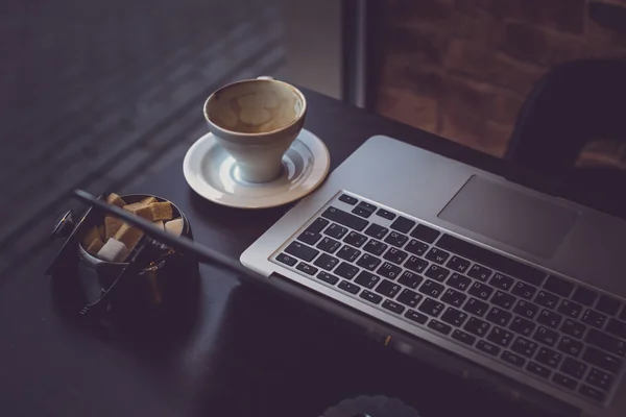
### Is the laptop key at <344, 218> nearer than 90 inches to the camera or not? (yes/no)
Yes.

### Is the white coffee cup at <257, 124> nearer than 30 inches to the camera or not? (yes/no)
No.

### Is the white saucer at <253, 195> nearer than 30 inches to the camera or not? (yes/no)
No.

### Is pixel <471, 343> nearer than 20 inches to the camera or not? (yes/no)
No.

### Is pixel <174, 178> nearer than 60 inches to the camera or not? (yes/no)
Yes.

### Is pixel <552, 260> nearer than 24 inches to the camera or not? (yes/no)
No.

